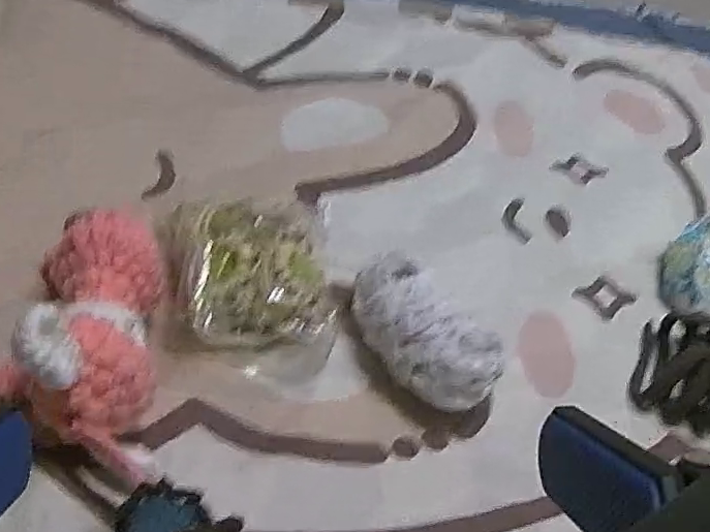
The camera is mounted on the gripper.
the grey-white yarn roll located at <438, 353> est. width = 4.0 centimetres
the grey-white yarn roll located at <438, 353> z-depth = 31.8 centimetres
